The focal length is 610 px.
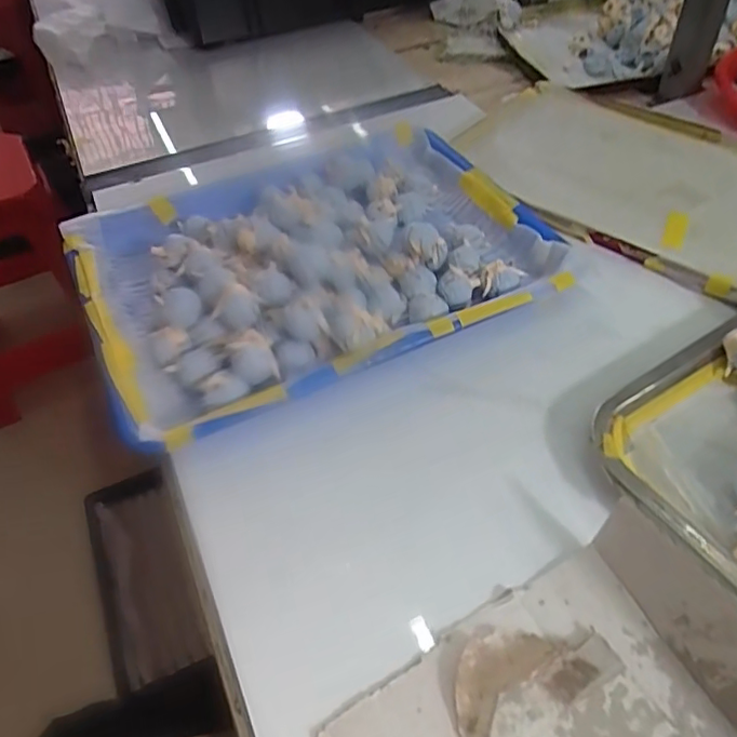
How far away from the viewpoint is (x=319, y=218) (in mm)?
462

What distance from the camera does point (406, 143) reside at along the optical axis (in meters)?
0.554

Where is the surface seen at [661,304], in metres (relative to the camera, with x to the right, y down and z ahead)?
(0.209, -0.046, 0.436)

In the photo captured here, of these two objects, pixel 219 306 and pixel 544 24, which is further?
pixel 544 24

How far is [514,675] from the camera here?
281 millimetres

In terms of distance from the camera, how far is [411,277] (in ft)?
1.434

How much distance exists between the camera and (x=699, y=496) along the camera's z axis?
0.335m

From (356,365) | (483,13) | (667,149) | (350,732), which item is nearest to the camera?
(350,732)

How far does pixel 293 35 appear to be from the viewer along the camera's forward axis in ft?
3.122

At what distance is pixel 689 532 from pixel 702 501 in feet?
0.125

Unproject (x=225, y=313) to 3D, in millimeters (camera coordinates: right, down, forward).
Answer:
(-93, -36, 399)

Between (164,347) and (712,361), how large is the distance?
0.353 meters

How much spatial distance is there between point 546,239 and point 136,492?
92.8 cm

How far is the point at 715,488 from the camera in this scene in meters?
0.340

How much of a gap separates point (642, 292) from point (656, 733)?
0.289 meters

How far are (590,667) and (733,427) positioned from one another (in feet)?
0.591

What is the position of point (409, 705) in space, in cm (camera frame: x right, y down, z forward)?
(1.8, 15.2, 27.6)

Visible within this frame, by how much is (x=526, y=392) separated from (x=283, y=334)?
6.35 inches

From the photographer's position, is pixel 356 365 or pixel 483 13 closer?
pixel 356 365

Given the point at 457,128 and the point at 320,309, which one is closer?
the point at 320,309

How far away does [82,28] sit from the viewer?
0.919 m

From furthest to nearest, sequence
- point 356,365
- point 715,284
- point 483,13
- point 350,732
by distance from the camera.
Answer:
1. point 483,13
2. point 715,284
3. point 356,365
4. point 350,732

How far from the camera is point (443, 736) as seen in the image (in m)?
0.267
